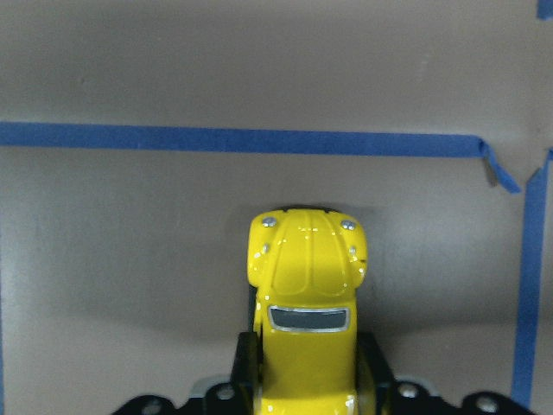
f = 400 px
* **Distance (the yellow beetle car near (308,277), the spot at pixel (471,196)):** 9.1 cm.
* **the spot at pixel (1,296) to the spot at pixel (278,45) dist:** 16.6 cm.
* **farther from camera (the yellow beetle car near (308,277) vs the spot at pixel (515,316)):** The spot at pixel (515,316).
